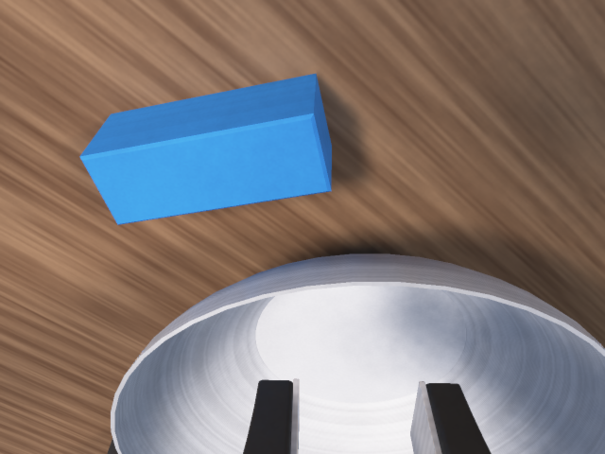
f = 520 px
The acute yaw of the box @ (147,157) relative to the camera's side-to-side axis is 13°.
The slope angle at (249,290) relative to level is 76°.
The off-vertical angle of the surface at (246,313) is 51°.
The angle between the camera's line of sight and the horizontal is 51°.
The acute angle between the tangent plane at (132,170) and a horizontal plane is 0°.
